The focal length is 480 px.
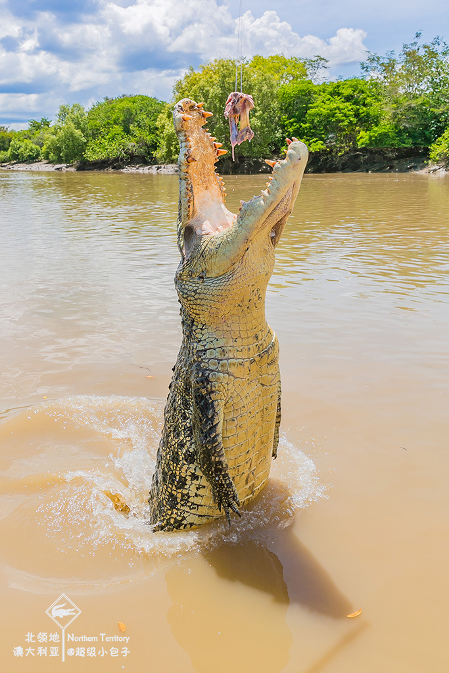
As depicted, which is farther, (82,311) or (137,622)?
(82,311)

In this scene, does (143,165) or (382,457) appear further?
(143,165)

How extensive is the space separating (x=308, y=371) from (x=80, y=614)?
3.04 metres

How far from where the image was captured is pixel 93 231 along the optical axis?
13109 millimetres

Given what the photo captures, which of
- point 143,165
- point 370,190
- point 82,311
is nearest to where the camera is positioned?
point 82,311

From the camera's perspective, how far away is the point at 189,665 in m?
2.04

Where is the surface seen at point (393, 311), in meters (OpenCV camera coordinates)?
(2.13, -0.31, 6.12)

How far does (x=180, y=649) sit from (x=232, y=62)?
150 ft

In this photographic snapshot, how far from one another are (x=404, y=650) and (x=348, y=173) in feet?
136

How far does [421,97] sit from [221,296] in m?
42.0

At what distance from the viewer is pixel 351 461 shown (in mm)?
3406

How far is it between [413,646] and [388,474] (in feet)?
4.09

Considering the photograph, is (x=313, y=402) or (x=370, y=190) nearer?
(x=313, y=402)

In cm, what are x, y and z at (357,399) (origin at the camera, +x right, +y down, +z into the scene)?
(115, 55, 418)

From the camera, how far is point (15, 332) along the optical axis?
5.93m

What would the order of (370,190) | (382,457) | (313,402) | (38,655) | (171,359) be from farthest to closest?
(370,190) > (171,359) > (313,402) > (382,457) > (38,655)

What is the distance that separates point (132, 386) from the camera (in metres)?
4.78

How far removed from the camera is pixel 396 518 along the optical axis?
281 centimetres

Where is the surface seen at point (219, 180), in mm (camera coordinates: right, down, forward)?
(-25, -856, 2658)

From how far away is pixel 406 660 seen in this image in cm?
200

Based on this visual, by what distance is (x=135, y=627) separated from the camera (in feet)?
7.29

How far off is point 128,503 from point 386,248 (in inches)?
317

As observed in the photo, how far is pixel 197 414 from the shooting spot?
233cm
